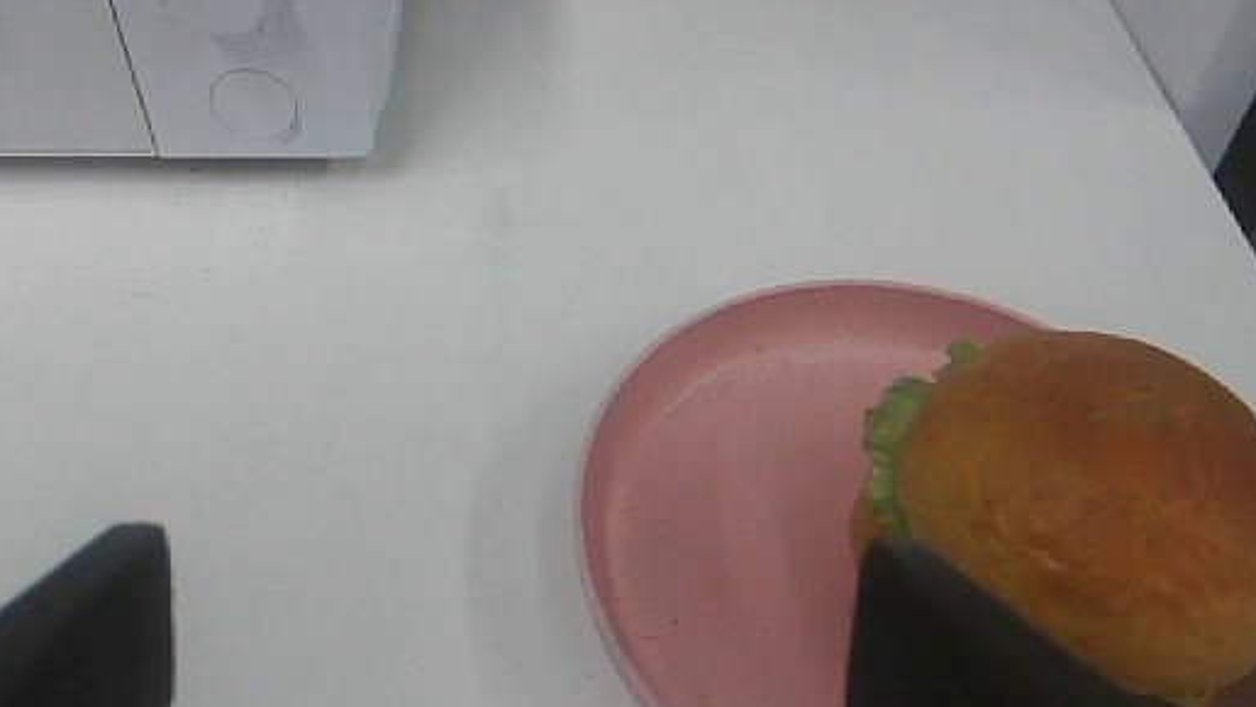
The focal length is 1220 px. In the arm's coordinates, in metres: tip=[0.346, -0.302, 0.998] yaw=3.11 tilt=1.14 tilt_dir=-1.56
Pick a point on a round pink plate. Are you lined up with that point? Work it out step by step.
Round pink plate: pixel (720, 542)
Going straight down, the gripper lands: below the image
Error right in the image ~ 0.051 m
Error up in the image ~ 0.159 m
Image right, in the arm's axes = (cos(yaw), sin(yaw)) = (cos(3.11), sin(3.11)) = (-1.000, 0.032)
Image up, in the arm's axes = (-sin(yaw), cos(yaw)) = (-0.032, -1.000)
Move = error right * image right + error up * image up = 0.051 * (-1.000, 0.032) + 0.159 * (-0.032, -1.000) = (-0.056, -0.157) m
New position = tip + move = (0.346, -0.302) + (-0.056, -0.157) = (0.290, -0.459) m
Distance to move = sqrt((-0.056)**2 + (-0.157)**2) = 0.167 m
Lined up (within 0.02 m)? 0.167 >= 0.02, so no
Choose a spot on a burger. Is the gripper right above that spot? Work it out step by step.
Burger: pixel (1098, 500)
Going straight down, the gripper lands: below the image
Error right in the image ~ 0.125 m
Error up in the image ~ 0.102 m
Image right, in the arm's axes = (cos(yaw), sin(yaw)) = (cos(3.11), sin(3.11)) = (-1.000, 0.032)
Image up, in the arm's axes = (-sin(yaw), cos(yaw)) = (-0.032, -1.000)
Move = error right * image right + error up * image up = 0.125 * (-1.000, 0.032) + 0.102 * (-0.032, -1.000) = (-0.128, -0.098) m
New position = tip + move = (0.346, -0.302) + (-0.128, -0.098) = (0.218, -0.400) m
Distance to move = sqrt((-0.128)**2 + (-0.098)**2) = 0.161 m
Lined up (within 0.02 m)? 0.161 >= 0.02, so no
